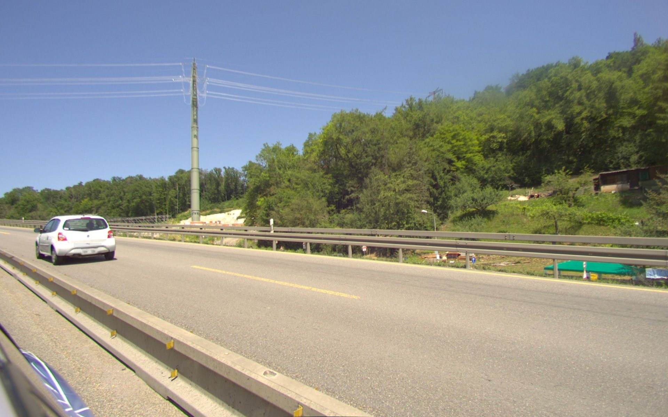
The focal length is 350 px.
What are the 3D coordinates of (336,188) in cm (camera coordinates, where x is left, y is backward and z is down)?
(-167, -7319, -392)

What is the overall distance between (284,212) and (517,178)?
4020cm

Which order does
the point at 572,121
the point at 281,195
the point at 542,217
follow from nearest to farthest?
the point at 542,217
the point at 572,121
the point at 281,195

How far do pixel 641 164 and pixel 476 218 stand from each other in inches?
953

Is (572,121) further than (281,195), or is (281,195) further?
(281,195)

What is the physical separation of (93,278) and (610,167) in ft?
219

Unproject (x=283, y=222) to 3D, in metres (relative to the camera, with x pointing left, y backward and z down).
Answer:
(8.56, -65.26, 2.84)

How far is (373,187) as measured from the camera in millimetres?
53493

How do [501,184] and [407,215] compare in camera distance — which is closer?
[407,215]

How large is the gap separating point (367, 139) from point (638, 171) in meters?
38.3

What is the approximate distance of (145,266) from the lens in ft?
33.3

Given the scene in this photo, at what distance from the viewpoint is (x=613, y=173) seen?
46.7 m

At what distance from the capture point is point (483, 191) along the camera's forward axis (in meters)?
62.8

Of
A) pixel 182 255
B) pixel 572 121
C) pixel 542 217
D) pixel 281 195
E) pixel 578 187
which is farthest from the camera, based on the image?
pixel 281 195

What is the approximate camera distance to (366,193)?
53.5 m

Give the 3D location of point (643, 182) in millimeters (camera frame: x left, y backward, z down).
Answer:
(-40423, -44655, -3080)

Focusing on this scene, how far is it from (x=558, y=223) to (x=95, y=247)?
1928 inches

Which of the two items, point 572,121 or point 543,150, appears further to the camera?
point 543,150

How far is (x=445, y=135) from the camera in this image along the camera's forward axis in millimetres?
62643

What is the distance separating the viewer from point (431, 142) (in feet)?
203

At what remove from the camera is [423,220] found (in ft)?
166

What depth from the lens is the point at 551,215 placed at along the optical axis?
40.1m

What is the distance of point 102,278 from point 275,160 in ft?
234
